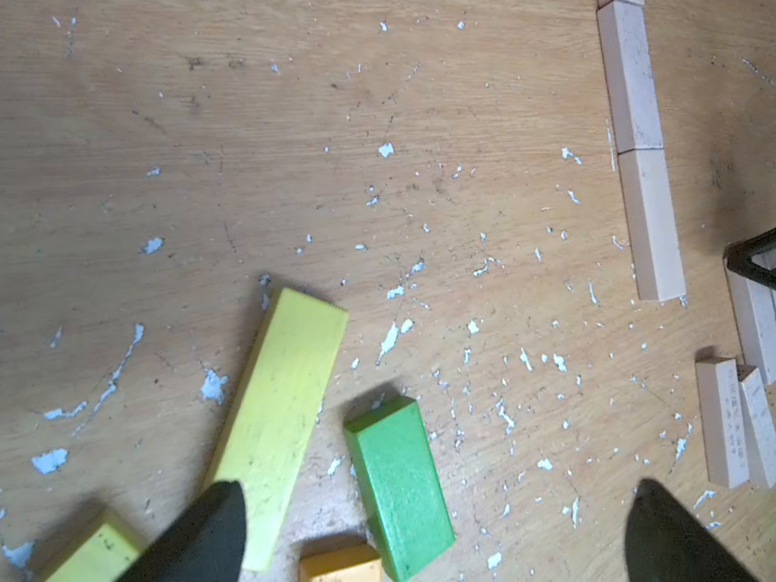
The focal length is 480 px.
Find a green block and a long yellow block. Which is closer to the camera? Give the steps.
Green block: pixel (399, 490), depth ≈ 19.7 cm
Long yellow block: pixel (277, 421), depth ≈ 17.6 cm
Depths: 17.6 < 19.7
Closer to the camera: long yellow block
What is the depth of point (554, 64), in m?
0.291
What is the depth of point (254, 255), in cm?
19.1
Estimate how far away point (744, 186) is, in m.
0.390
